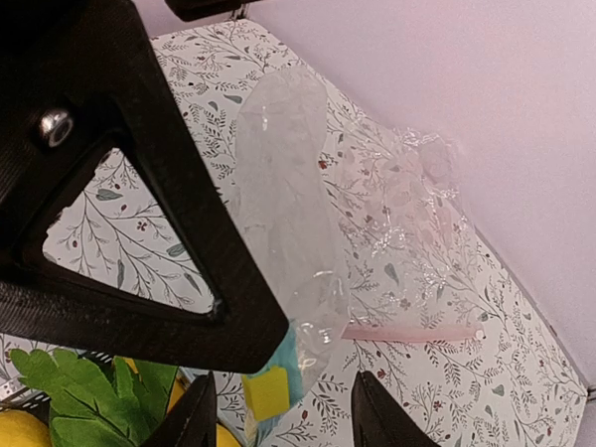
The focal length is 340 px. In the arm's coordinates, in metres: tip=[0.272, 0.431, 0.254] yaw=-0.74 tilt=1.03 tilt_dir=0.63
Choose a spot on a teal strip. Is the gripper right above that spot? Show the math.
Teal strip: at (288, 358)
Where the gripper would land: (284, 387)
Error right in the picture ≈ -0.007 m
Error up in the picture ≈ 0.006 m
Picture right, in the arm's axes = (cos(yaw), sin(yaw)) = (cos(-0.74), sin(-0.74)) = (0.738, -0.674)
Picture up, in the arm's axes = (-sin(yaw), cos(yaw)) = (0.674, 0.738)
Move = error right · picture right + error up · picture up = -0.007 · (0.738, -0.674) + 0.006 · (0.674, 0.738) = (-0.001, 0.009) m
New position = tip + move = (0.272, 0.431) + (-0.001, 0.009) = (0.271, 0.440) m
Distance to move = √((-0.001)² + 0.009²) = 0.009 m
Lined up (within 0.02 m)? 0.009 < 0.02, so yes
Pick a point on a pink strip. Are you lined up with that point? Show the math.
Pink strip: at (412, 332)
Where the gripper would land: (284, 387)
Error right in the picture ≈ 0.249 m
Error up in the picture ≈ 0.073 m
Picture right, in the arm's axes = (cos(yaw), sin(yaw)) = (cos(-0.74), sin(-0.74)) = (0.738, -0.674)
Picture up, in the arm's axes = (-sin(yaw), cos(yaw)) = (0.674, 0.738)
Move = error right · picture right + error up · picture up = 0.249 · (0.738, -0.674) + 0.073 · (0.674, 0.738) = (0.233, -0.114) m
New position = tip + move = (0.272, 0.431) + (0.233, -0.114) = (0.505, 0.317) m
Distance to move = √(0.233² + (-0.114)²) = 0.259 m
Lined up (within 0.02 m)? 0.259 ≥ 0.02, so no
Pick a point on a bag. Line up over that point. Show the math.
Bag: at (397, 207)
Where the gripper would land: (284, 387)
Error right in the picture ≈ 0.263 m
Error up in the picture ≈ 0.265 m
Picture right, in the arm's axes = (cos(yaw), sin(yaw)) = (cos(-0.74), sin(-0.74)) = (0.738, -0.674)
Picture up, in the arm's axes = (-sin(yaw), cos(yaw)) = (0.674, 0.738)
Move = error right · picture right + error up · picture up = 0.263 · (0.738, -0.674) + 0.265 · (0.674, 0.738) = (0.373, 0.018) m
New position = tip + move = (0.272, 0.431) + (0.373, 0.018) = (0.645, 0.449) m
Distance to move = √(0.373² + 0.018²) = 0.373 m
Lined up before moving (within 0.02 m)? 0.373 ≥ 0.02, so no
